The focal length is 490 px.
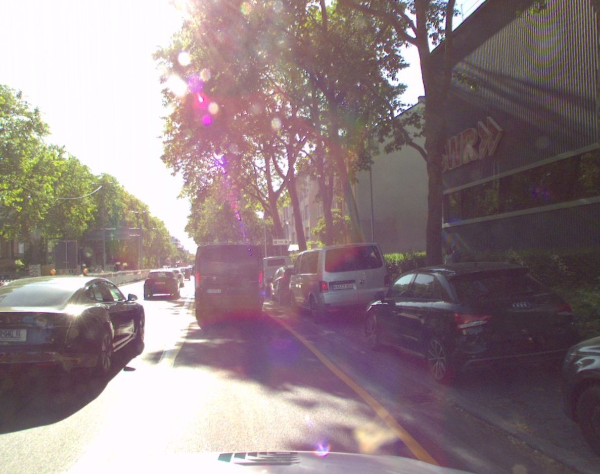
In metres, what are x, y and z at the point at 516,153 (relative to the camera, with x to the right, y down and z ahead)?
(8.74, -3.34, 21.36)

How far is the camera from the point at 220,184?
35858 mm

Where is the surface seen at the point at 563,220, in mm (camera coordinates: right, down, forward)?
(9333, -562, 18775)

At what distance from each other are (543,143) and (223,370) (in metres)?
17.1

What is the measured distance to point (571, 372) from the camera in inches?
159

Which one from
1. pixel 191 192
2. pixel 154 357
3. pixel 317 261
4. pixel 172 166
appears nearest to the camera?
pixel 154 357

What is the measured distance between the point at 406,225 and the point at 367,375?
41.9 metres

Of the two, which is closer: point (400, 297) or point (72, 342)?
point (72, 342)

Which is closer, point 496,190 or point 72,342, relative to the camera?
point 72,342

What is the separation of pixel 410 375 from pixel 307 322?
6457 millimetres

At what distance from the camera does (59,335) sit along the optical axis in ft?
18.4

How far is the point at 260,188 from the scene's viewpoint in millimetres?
43829

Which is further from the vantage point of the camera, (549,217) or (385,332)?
(549,217)

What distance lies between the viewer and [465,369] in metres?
6.75

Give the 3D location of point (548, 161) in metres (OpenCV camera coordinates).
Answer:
(9.07, -2.71, 19.45)

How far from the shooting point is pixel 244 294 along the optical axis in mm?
13670

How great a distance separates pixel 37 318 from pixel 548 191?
18882 mm

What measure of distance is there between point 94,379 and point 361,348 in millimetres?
4547

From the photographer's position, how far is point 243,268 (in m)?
13.7

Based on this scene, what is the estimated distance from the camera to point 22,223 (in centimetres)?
5225

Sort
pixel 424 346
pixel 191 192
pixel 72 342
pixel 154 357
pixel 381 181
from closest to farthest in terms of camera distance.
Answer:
pixel 72 342, pixel 424 346, pixel 154 357, pixel 191 192, pixel 381 181

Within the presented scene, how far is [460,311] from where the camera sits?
598 cm

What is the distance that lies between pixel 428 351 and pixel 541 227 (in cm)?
1548
